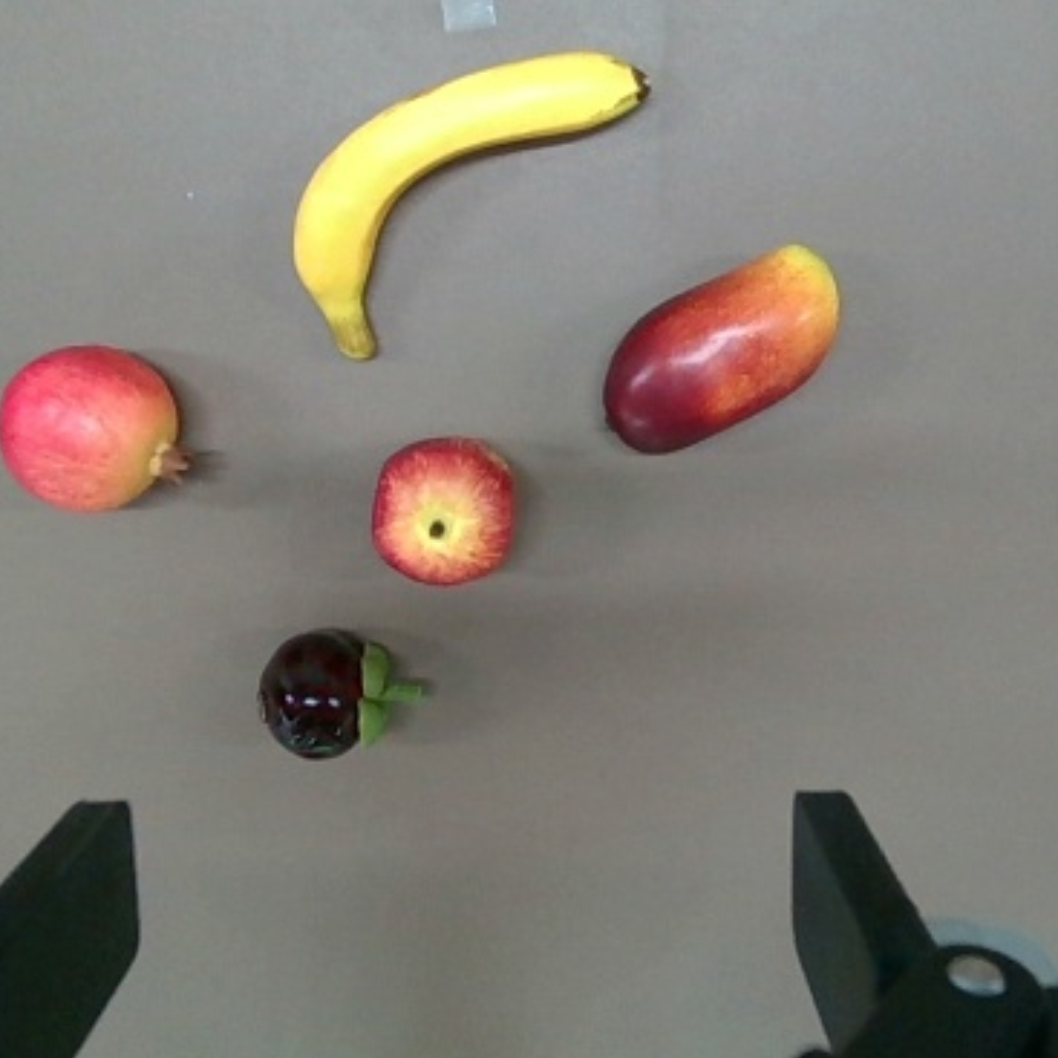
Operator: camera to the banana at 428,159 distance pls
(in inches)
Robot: 20.0 inches
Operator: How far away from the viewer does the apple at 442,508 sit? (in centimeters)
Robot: 50.0 centimeters
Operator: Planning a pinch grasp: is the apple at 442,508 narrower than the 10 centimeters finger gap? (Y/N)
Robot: Y
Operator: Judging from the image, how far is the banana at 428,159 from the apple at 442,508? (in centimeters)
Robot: 15.8 centimeters
